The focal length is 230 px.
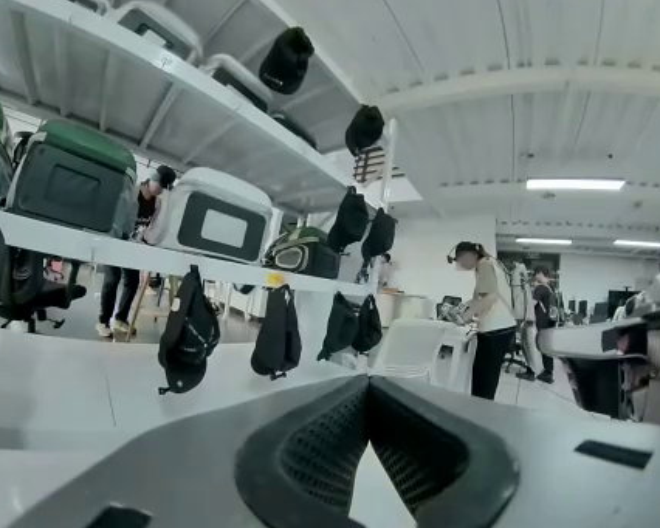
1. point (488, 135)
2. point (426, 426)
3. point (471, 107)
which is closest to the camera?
point (426, 426)

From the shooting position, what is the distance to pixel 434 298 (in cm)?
421.9

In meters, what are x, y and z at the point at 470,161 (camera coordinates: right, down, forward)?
(1.897, -1.433, 2.720)

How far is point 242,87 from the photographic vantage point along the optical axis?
664 mm

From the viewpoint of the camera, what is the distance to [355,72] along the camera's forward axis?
1.688 meters

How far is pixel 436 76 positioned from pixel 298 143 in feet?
6.196

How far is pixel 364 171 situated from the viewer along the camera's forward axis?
4.716m

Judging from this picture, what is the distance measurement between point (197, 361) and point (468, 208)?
15.357 feet

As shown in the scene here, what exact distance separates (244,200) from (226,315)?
125.29 inches

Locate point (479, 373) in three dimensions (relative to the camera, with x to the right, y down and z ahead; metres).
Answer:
(1.170, 0.893, 1.534)

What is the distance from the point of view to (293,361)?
645 millimetres

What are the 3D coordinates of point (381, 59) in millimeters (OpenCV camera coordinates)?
(390, -1763, 1594)

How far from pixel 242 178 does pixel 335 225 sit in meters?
0.571

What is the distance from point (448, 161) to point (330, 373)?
317.7 cm

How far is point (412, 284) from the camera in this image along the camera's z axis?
14.831 ft

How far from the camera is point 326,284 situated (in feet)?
2.768

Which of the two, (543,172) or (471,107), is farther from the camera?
(543,172)

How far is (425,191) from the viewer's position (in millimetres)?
3533

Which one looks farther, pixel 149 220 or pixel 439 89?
pixel 439 89

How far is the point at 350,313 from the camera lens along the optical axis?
0.835 m

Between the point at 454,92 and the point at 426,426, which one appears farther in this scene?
the point at 454,92

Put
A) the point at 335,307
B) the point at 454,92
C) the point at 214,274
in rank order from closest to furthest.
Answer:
the point at 214,274
the point at 335,307
the point at 454,92

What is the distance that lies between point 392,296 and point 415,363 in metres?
3.548
